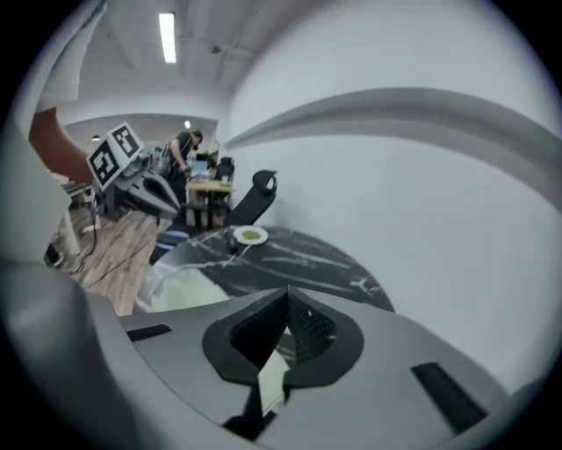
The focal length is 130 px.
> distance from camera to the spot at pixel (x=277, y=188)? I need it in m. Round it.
Roughly 1.28 meters
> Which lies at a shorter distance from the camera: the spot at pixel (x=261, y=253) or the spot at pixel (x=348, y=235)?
The spot at pixel (x=261, y=253)
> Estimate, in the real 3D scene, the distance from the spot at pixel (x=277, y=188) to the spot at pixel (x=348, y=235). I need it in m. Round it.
Roughly 0.82 meters
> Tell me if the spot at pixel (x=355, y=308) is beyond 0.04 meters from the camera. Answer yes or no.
Yes
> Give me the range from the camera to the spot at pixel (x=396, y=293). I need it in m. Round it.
Roughly 0.48 meters
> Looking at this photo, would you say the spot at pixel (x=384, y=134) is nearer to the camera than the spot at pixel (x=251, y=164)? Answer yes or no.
Yes
